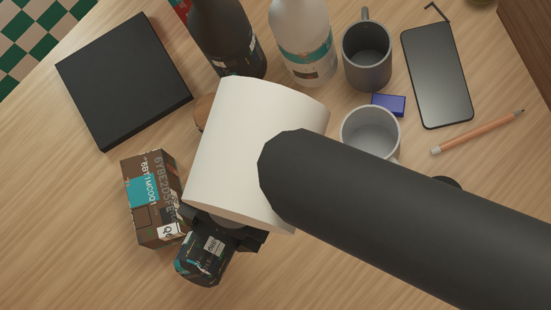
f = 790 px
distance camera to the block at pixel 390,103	111.7 cm
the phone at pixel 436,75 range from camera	113.0 cm
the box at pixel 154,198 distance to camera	108.2 cm
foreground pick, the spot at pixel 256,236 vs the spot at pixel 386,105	The spot at pixel 256,236
